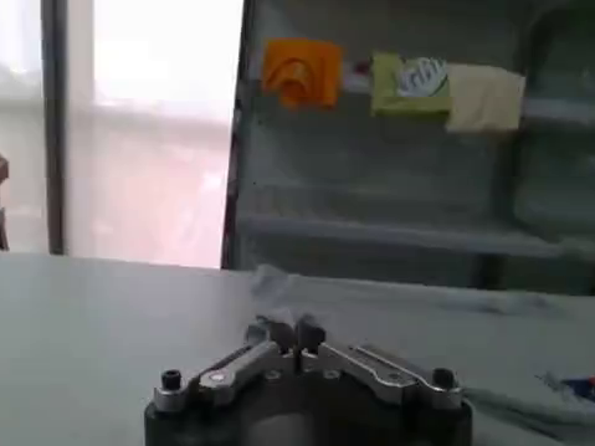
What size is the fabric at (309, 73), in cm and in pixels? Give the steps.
Actual span: about 18.0 cm
Opposite edges: (262, 73), (339, 73)
Span in the image = 339 - 262 = 77 px
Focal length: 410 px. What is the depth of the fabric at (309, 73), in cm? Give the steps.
Depth = focal length * actual span / span in the image = 410 * 18.0 / 77 = 95.8 cm
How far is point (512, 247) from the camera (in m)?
1.097
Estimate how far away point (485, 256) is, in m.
1.468
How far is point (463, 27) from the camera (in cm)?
132.5
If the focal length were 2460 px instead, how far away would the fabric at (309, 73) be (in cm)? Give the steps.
Depth = focal length * actual span / span in the image = 2460 * 18.0 / 77 = 575.1 cm
